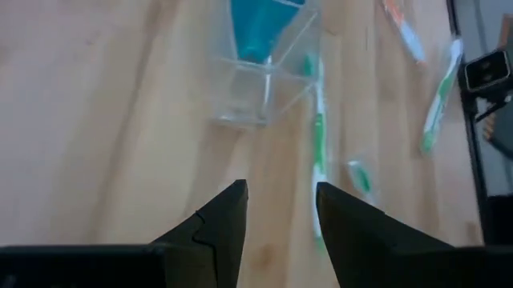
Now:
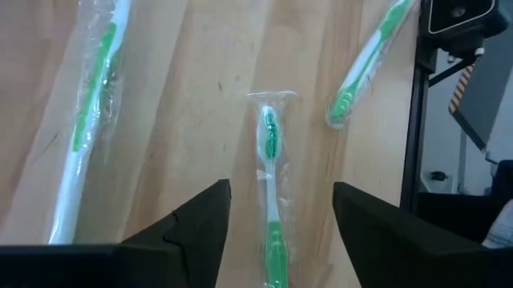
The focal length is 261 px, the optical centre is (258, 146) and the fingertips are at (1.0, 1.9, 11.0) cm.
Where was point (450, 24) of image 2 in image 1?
[481, 84]
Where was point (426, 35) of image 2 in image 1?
[466, 90]
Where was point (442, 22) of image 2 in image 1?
[476, 82]
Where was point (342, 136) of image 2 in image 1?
[431, 163]
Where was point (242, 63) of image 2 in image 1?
[369, 127]
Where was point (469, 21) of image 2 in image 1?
[498, 80]
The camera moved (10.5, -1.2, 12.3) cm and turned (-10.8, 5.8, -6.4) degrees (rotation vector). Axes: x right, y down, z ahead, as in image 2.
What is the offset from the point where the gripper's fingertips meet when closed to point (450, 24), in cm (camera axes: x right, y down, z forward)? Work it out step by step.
In image 1: (481, 84)
Lens distortion: small
With the camera's turn undone = (481, 84) rotated by (10.8, -5.8, 6.4) degrees = (457, 60)
Shift in y = 60 - 24 = 36 px
Pixels from centre = 60 - 146 = -86 px
Depth = (focal length * move down - pixels from centre * move ahead) / shift = (261 * (-1.2) - (-86) * 12.3) / 36 = (-313.2 - (-1057.8)) / 36 = 744.6 / 36 = 20.7 cm
Right of the camera: about 15.4 cm
Down from the camera: about -9.9 cm
From the fingertips = (right, down, depth) - fingertips = (15.4, -9.9, 20.7) - (1.0, 1.9, 11.0) = (14.4, -11.8, 9.7) cm
If I closed now, would that point be between the fingertips? no
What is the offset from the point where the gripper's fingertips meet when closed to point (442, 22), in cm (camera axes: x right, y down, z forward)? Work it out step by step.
In image 1: (476, 82)
Lens distortion: small
With the camera's turn undone = (476, 82) rotated by (10.8, -5.8, 6.4) degrees = (453, 58)
Shift in y = 58 - 22 = 36 px
Pixels from centre = 58 - 146 = -88 px
Depth = (focal length * move down - pixels from centre * move ahead) / shift = (261 * (-1.2) - (-88) * 12.3) / 36 = (-313.2 - (-1082.4)) / 36 = 769.2 / 36 = 21.4 cm
Right of the camera: about 15.4 cm
Down from the camera: about -10.4 cm
From the fingertips = (right, down, depth) - fingertips = (15.4, -10.4, 21.4) - (1.0, 1.9, 11.0) = (14.4, -12.3, 10.4) cm
If I closed now, would that point be between the fingertips? no
